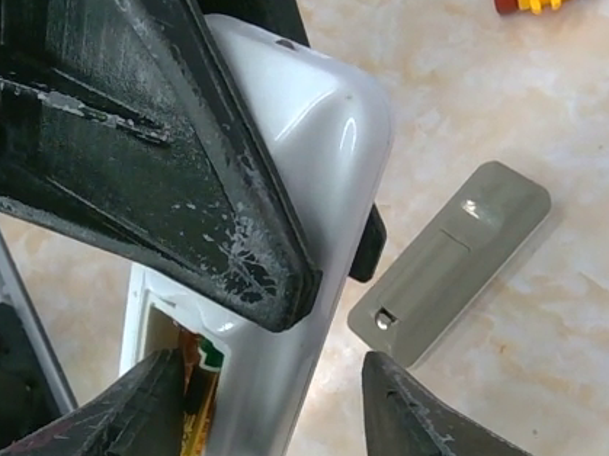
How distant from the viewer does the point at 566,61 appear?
406 millimetres

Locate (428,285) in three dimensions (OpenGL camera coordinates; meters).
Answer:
(0.068, -0.033, -0.352)

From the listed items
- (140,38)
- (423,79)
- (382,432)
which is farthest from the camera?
(423,79)

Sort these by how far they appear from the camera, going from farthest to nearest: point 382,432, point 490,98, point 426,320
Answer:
point 490,98
point 426,320
point 382,432

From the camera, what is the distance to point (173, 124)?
103 millimetres

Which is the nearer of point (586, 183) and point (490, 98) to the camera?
point (586, 183)

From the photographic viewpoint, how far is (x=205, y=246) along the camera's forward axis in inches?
4.17

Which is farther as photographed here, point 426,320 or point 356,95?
point 426,320

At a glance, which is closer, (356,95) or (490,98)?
(356,95)

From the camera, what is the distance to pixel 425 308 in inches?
13.73

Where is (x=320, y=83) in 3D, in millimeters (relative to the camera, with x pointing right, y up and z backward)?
(2, 23, -102)

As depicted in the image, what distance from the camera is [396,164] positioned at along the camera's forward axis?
42.4 centimetres

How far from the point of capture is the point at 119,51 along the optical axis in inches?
4.12

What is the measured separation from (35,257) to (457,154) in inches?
14.10

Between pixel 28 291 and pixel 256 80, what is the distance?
0.48 meters

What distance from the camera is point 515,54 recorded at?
424 millimetres

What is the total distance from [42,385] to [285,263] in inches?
16.56

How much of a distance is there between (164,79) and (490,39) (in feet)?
1.25

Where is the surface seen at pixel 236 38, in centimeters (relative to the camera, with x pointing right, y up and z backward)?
(-1.2, 3.2, -10.9)

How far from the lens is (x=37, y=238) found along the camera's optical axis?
1.779 feet

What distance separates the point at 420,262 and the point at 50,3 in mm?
280

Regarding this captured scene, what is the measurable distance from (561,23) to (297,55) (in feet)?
1.22

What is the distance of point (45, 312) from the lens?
49.9cm
